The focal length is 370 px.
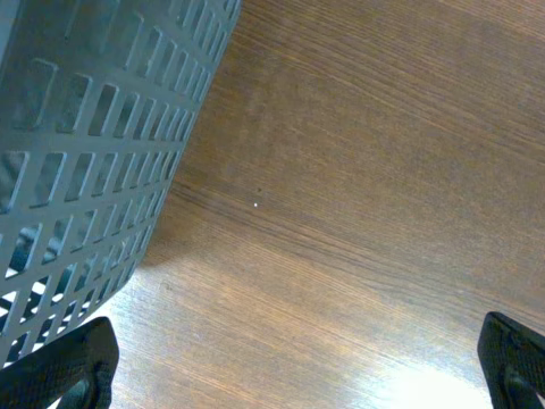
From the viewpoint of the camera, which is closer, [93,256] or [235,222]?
[93,256]

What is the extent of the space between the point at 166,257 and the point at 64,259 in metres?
0.178

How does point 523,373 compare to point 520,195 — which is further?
point 520,195

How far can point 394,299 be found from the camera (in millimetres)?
362

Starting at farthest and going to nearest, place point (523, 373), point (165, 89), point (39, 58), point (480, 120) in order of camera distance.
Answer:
1. point (480, 120)
2. point (165, 89)
3. point (39, 58)
4. point (523, 373)

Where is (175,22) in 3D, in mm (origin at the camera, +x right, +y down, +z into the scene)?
(-56, -106, 218)

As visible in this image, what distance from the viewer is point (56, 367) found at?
7.9cm

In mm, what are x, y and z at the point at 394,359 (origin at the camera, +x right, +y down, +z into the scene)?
(126, 159, 368)

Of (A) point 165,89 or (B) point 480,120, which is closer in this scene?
(A) point 165,89

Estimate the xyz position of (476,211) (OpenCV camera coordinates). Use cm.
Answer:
(19.7, 0.7, 34.1)

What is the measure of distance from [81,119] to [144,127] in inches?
2.85

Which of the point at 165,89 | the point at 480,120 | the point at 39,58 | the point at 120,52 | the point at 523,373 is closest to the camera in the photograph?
the point at 523,373

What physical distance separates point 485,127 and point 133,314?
40.7 centimetres

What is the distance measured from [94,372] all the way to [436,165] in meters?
0.332

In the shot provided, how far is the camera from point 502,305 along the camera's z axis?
1.132 ft

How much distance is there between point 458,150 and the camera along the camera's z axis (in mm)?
339

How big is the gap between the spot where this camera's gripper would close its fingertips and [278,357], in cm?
31.9

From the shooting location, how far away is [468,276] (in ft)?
1.142

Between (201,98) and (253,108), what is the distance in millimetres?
50

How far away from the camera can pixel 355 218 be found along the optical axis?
361mm

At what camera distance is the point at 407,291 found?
359mm

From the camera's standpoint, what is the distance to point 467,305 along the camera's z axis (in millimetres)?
351

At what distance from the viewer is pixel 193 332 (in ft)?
1.313

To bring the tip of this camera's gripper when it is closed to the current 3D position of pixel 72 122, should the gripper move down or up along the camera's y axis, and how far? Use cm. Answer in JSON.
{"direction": "up", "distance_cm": 7.0}

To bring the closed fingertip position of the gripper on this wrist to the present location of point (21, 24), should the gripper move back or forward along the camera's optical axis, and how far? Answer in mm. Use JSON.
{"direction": "forward", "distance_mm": 25}

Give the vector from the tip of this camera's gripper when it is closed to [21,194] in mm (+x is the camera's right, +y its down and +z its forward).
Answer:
(-109, -38, 64)

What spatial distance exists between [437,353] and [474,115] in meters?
0.239
